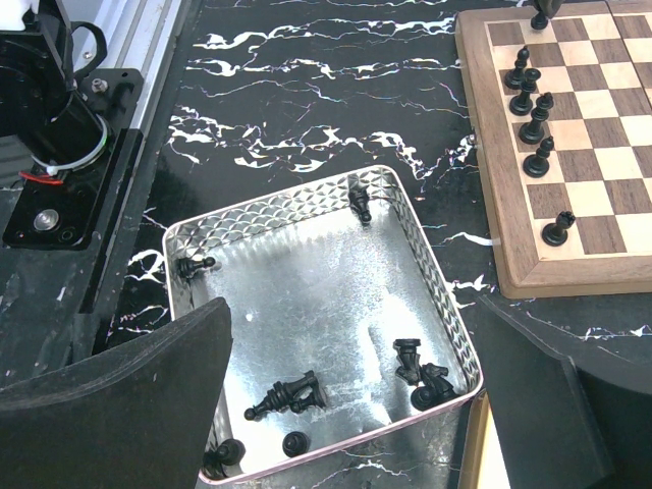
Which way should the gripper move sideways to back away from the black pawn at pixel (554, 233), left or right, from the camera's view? Left
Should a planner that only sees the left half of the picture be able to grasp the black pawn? No
